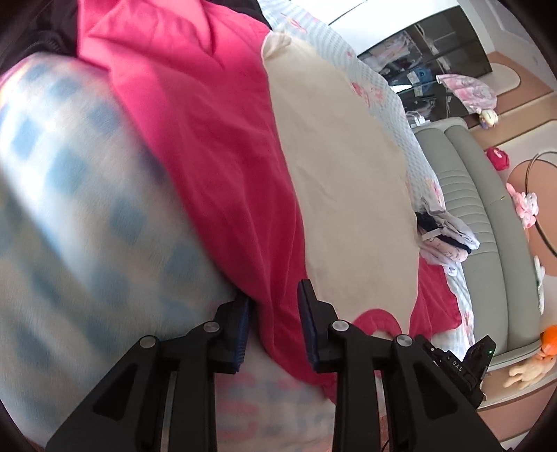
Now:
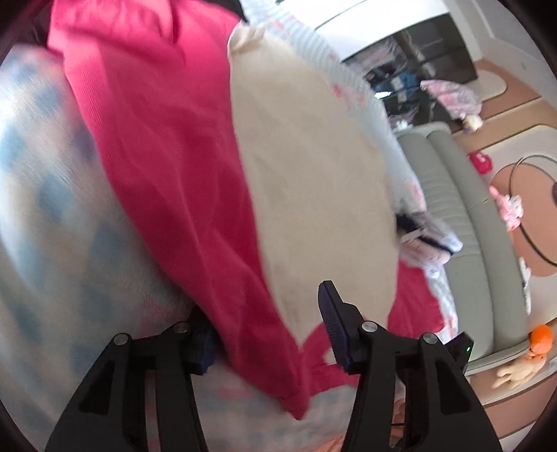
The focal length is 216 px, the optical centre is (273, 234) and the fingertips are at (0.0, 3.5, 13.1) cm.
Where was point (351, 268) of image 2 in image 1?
[379, 266]
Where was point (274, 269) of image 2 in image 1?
[318, 273]
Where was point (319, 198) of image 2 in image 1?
[350, 202]
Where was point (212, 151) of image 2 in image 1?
[267, 171]
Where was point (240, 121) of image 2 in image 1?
[279, 132]
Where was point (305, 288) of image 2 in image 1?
[344, 289]
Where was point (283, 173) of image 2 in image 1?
[320, 181]
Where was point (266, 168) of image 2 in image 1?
[308, 177]
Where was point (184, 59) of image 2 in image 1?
[224, 69]
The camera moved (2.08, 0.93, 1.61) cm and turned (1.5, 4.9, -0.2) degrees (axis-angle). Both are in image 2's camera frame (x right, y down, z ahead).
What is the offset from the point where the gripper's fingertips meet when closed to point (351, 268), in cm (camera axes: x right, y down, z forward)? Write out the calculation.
Match in image 1: (379, 266)
Lens distortion: small
Corrected for the turn = (379, 266) rotated by (-1.5, -4.9, 0.2) degrees = (357, 271)
Shift in x = 357 - 351 = 6 px, too small to triangulate
Depth ≈ 23.9 cm
Right of the camera ≈ 9.1 cm
Down from the camera ≈ 4.0 cm
Offset = (right, down, depth) - fingertips = (9.1, 4.0, 23.9) - (0.0, 3.5, 13.1) = (9.1, 0.5, 10.8) cm
Would the fingertips close on that exact spot? no
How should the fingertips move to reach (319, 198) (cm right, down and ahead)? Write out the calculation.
Match in image 1: (350, 202)
Lens distortion: too large to triangulate
Depth ≈ 23.4 cm
Right of the camera ≈ 5.1 cm
Down from the camera ≈ -4.0 cm
Offset = (right, down, depth) - fingertips = (5.1, -4.0, 23.4) - (0.0, 3.5, 13.1) = (5.1, -7.5, 10.3) cm
Would the fingertips close on that exact spot? no
